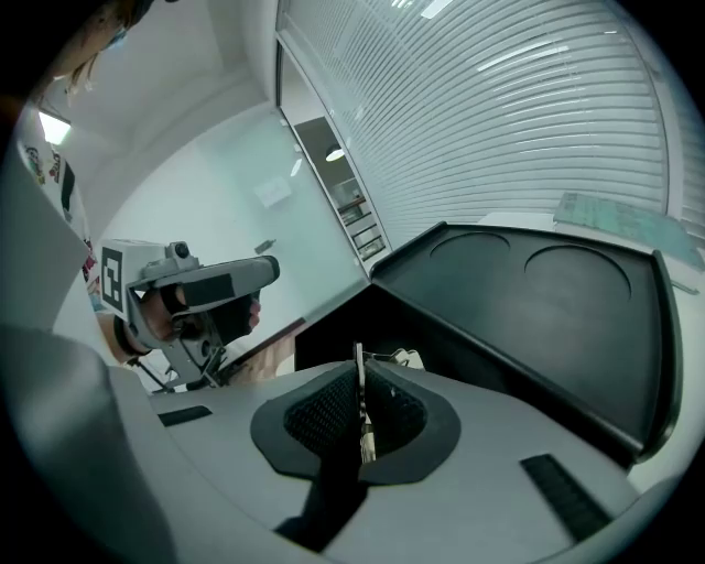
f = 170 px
Give me the range from the camera to the spot at pixel [248, 249].
a: 88.2 inches b: 58.2 inches c: 38.4 inches
Answer: b
Could you estimate how far the spot at pixel [409, 256] is from the camera?
a: 3.7 inches b: 8.0 inches c: 1.7 inches d: 17.5 inches
Answer: b
If I'm looking through this camera, how far away is the spot at pixel [237, 279]?
a: 8.3 inches b: 4.4 inches c: 2.3 inches
Answer: b
Estimate, in the real 3D scene, the distance from the spot at pixel [449, 274] to the spot at pixel [227, 334].
a: 5.7 inches b: 3.5 inches c: 9.2 inches d: 2.2 inches
Answer: c
please estimate depth for the spot at pixel [449, 274]
a: 2.8 inches b: 5.7 inches
Answer: b
which of the spot at pixel [416, 256] and the spot at pixel [349, 289] does the camera see from farther away
a: the spot at pixel [416, 256] b: the spot at pixel [349, 289]
Answer: b
what's the real distance the spot at pixel [409, 256] to the spot at pixel [248, 249]
a: 68.5 inches b: 42.0 inches
Answer: a
